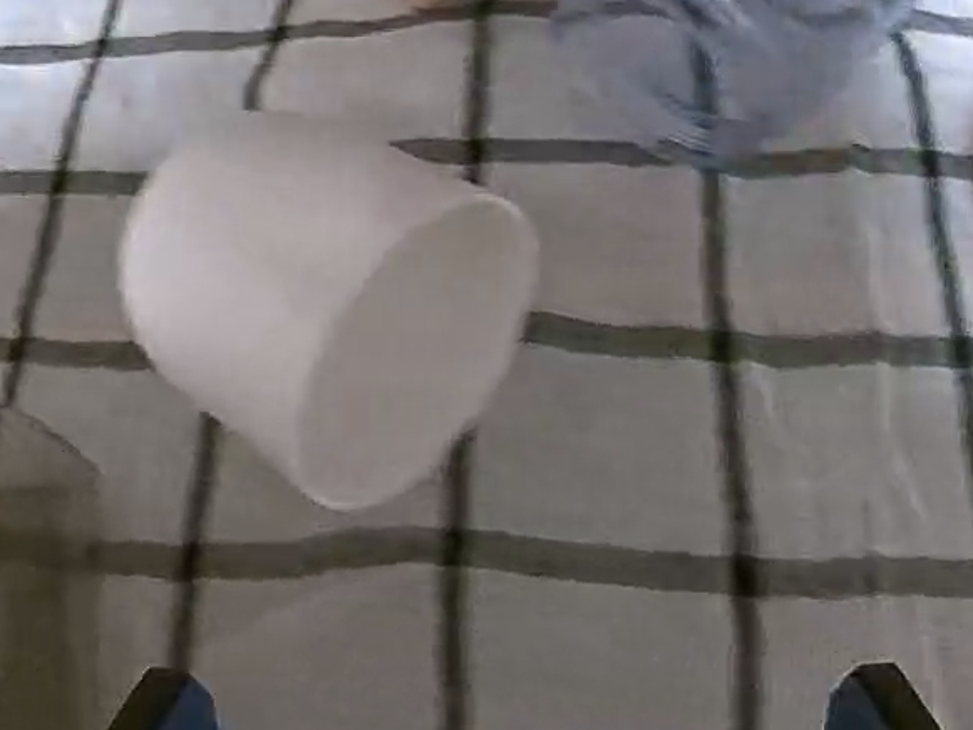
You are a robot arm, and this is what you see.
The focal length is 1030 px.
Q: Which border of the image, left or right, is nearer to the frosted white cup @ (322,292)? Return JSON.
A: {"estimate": "left"}
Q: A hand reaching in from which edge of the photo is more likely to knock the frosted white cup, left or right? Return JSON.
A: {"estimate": "left"}
